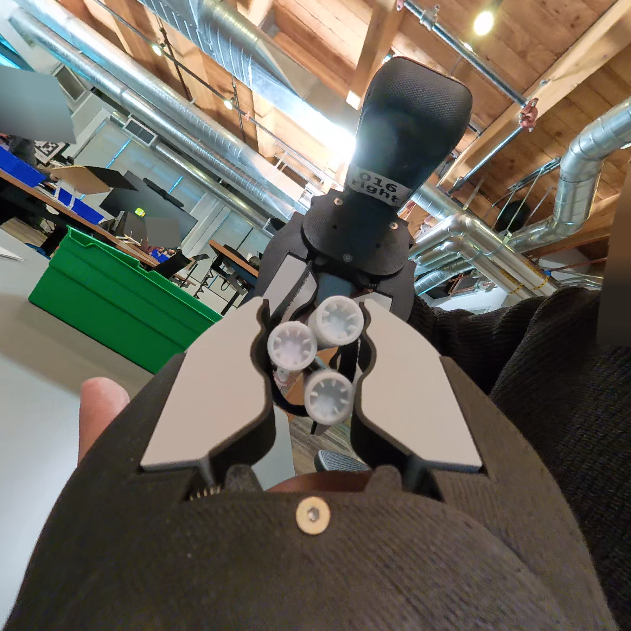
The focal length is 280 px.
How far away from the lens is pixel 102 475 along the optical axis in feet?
0.195

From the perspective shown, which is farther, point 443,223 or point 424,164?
point 443,223

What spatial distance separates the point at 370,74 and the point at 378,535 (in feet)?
10.789

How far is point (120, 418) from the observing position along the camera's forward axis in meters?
0.071

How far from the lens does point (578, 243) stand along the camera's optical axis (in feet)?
7.896

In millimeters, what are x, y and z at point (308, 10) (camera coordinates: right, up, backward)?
(-56, 2852, -2727)

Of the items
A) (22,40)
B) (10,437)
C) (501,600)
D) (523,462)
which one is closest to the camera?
(501,600)

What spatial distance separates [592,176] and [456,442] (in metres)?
2.583

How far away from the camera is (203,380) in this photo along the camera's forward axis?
8.3 cm

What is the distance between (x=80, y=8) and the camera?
14.948ft

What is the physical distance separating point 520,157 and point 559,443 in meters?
3.398

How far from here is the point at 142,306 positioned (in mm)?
365

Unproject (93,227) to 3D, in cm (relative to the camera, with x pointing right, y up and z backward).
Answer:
(-176.6, 69.8, -229.9)

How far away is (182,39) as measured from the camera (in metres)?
3.792

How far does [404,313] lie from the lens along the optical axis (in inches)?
6.92

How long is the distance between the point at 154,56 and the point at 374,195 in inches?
250.93

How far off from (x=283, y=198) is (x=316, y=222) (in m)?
5.280

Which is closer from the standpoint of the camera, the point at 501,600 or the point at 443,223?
the point at 501,600

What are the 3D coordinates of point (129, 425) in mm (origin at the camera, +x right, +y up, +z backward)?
(-46, -27, -70)

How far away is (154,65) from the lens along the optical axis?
4.701m

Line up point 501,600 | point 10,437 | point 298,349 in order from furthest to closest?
point 10,437 > point 298,349 > point 501,600

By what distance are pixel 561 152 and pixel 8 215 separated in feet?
14.812

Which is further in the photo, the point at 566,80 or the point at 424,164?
the point at 566,80
